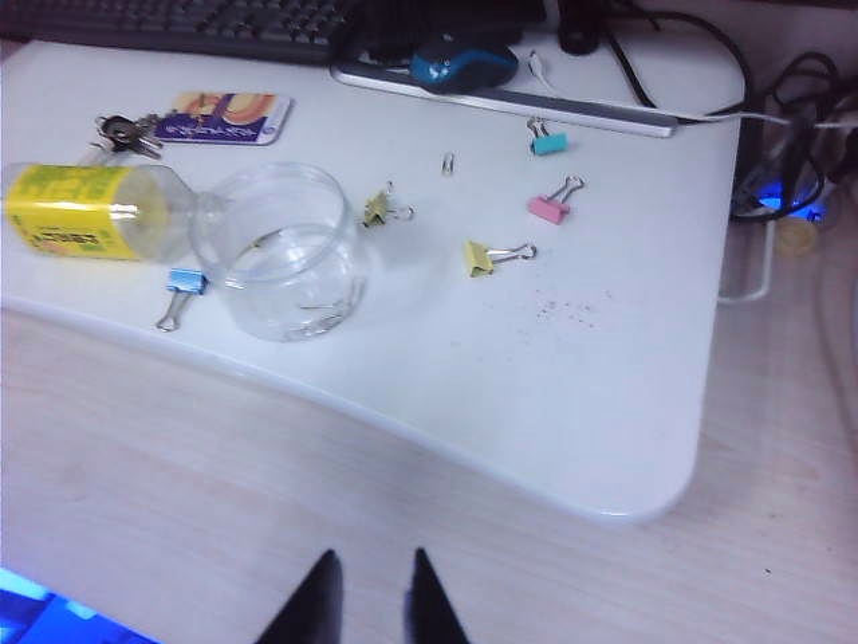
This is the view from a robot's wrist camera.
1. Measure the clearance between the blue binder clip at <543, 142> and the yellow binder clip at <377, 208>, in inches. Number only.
4.1
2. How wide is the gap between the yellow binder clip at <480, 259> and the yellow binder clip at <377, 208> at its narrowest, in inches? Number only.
2.3
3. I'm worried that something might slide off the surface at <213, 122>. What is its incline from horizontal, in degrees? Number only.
1
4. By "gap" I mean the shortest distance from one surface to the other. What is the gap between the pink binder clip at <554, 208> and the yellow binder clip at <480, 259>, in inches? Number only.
1.0
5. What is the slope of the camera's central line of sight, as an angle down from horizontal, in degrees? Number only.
54
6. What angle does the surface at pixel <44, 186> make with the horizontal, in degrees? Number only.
6
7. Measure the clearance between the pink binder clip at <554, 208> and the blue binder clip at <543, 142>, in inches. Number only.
1.1
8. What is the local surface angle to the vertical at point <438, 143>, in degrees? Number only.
90
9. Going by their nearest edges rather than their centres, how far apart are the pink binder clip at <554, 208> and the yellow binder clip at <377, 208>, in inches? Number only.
3.3
